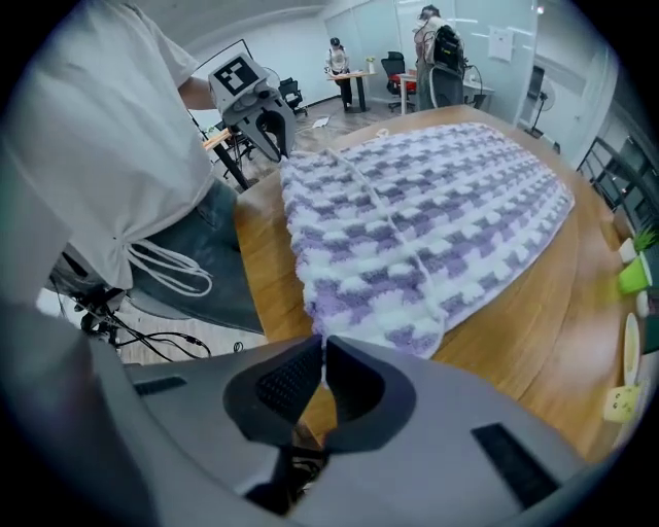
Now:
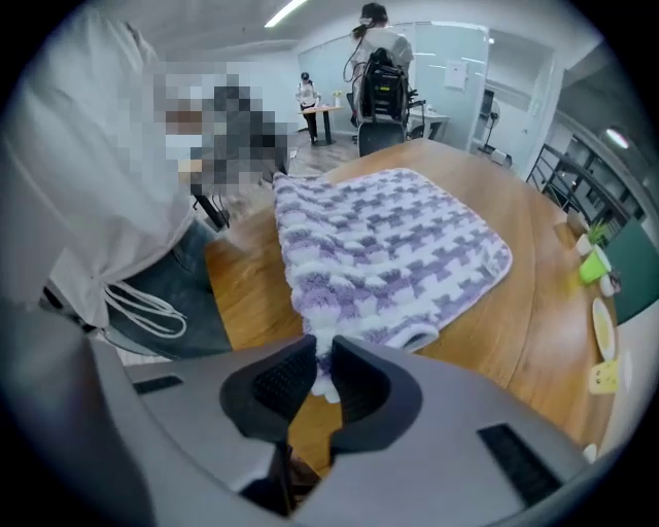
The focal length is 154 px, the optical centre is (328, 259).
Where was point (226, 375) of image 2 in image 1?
on the gripper
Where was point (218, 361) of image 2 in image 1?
on the gripper
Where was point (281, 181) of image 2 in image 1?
moved
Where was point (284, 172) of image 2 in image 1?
moved
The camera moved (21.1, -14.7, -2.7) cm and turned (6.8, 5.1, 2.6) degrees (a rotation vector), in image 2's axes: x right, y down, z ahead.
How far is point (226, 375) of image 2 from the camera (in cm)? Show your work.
Match in image 1: it moves with the camera, so can't triangulate
Estimated depth: about 4.8 cm
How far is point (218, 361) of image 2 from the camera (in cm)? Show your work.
Match in image 1: it moves with the camera, so can't triangulate
Estimated depth: about 5.6 cm
